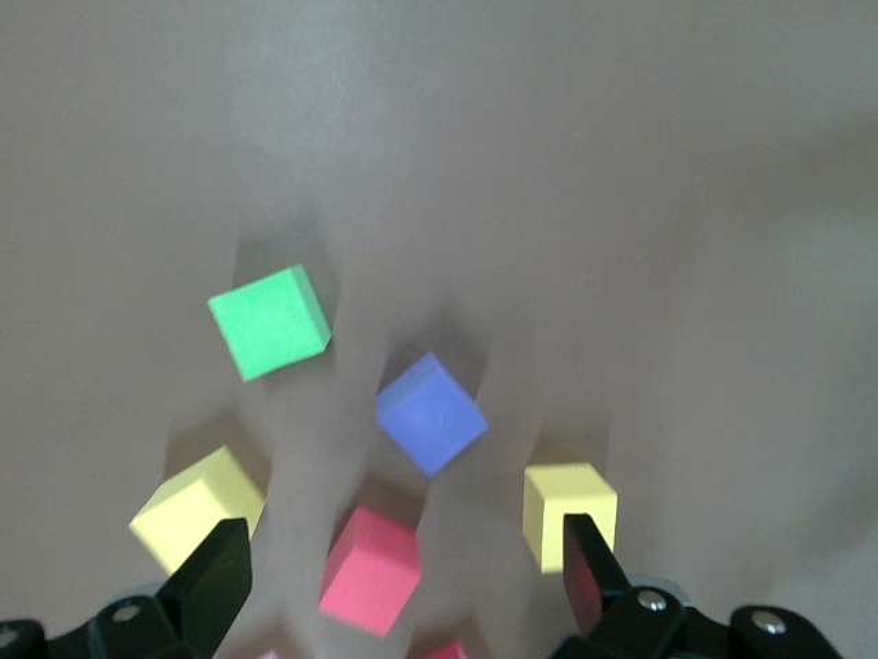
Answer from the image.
Q: To push the red block near <373, 563> away from the yellow block near <214, 490>, should I put my hand on the right or left side of the red block near <373, 563>, as seen from the camera? Answer in JSON.
A: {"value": "left"}
Q: Compared with the yellow foam cube near <559, 490>, which side edge of the frame is the red block near <373, 563> farther from, right or left? Answer in JSON.
A: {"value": "right"}
